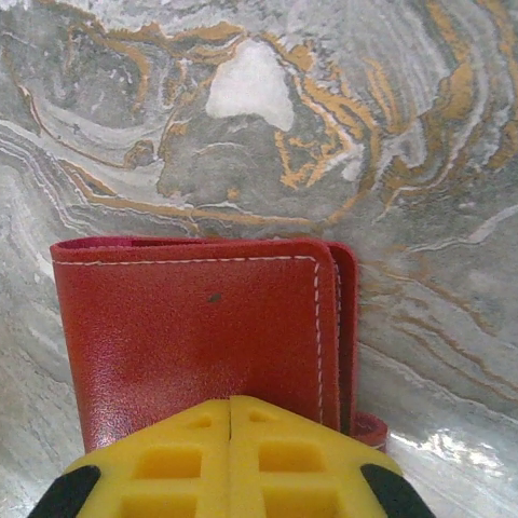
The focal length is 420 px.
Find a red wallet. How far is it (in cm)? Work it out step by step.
Location: (176, 324)
Opposite edges: (67, 344), (355, 340)
Apparent size = √((355 − 67)² + (344 − 340)²) = 288 px
Physical size ≈ 6.9 cm
Distance = focal length × physical size ÷ apparent size = 420 × 6.9 ÷ 288 = 10.1 cm
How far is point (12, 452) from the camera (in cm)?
16.1
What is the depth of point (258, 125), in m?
0.095
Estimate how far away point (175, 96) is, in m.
0.102
